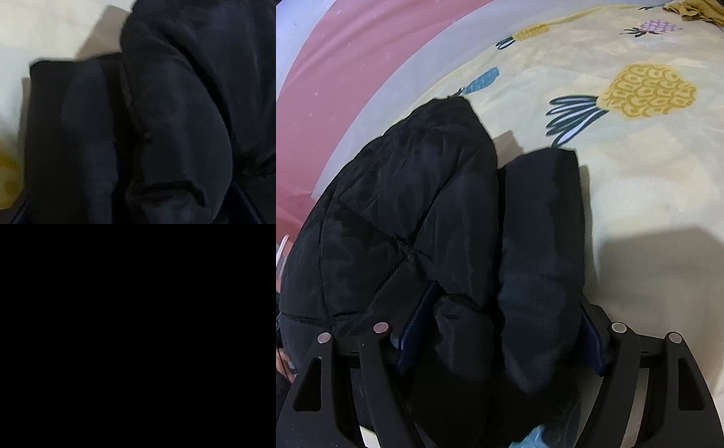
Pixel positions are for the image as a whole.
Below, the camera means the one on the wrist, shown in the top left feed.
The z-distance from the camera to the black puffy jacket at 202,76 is 4 inches.
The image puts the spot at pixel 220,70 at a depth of 4 inches.
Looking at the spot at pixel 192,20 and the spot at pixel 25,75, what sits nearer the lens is the spot at pixel 192,20.
